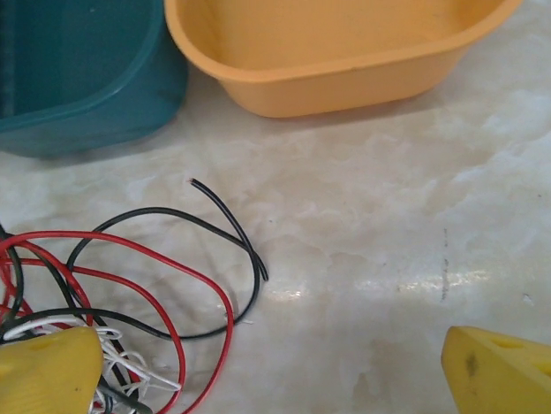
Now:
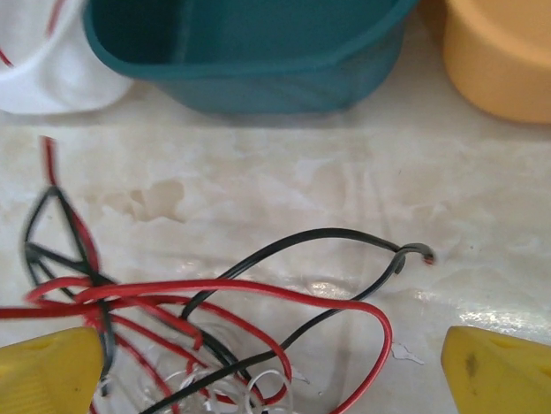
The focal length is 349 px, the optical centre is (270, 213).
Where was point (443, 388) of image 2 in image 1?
[270, 337]
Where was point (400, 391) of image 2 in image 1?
[240, 350]
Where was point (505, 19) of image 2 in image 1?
[262, 43]
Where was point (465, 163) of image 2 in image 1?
[255, 157]
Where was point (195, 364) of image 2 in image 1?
hidden
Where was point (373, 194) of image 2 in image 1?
[192, 197]
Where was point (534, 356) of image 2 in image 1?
on the gripper
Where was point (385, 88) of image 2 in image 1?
[187, 109]
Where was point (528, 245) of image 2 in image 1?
[308, 209]
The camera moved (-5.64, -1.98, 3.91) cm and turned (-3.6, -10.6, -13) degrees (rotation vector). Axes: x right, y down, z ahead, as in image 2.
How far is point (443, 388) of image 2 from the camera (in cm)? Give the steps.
In image 1: (270, 337)
Lens distortion: small
With the camera's turn undone = (270, 337) rotated by (3.6, 10.6, 13) degrees = (309, 318)
Parallax in x = 309 - 443 = -134 px
Pixels from centre = 309 - 270 = 39 px
Depth = (focal length * move right - pixels from centre * move ahead) / parallax = (349 * (-5.64) - 39 * 3.91) / (-134) = (-1968.36 - 152.49) / (-134) = -2120.85 / (-134) = 15.8 cm
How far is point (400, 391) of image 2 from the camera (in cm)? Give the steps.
In image 1: (240, 350)
Lens distortion: small
With the camera's turn undone = (240, 350) rotated by (3.6, 10.6, 13) degrees = (277, 322)
Parallax in x = 277 - 400 = -123 px
Pixels from centre = 277 - 270 = 7 px
Depth = (focal length * move right - pixels from centre * move ahead) / parallax = (349 * (-5.64) - 7 * 3.91) / (-123) = (-1968.36 - 27.37) / (-123) = -1995.73 / (-123) = 16.2 cm
